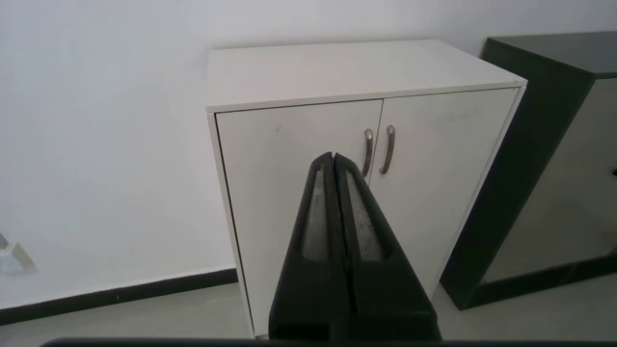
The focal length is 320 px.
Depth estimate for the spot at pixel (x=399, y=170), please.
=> 55.6 cm
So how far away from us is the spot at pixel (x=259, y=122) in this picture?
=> 42.7 cm
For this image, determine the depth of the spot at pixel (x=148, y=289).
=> 91.8 cm
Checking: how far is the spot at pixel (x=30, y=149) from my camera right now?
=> 61.2 cm
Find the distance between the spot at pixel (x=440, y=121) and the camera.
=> 51.2 cm
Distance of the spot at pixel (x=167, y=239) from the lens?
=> 83.7 cm
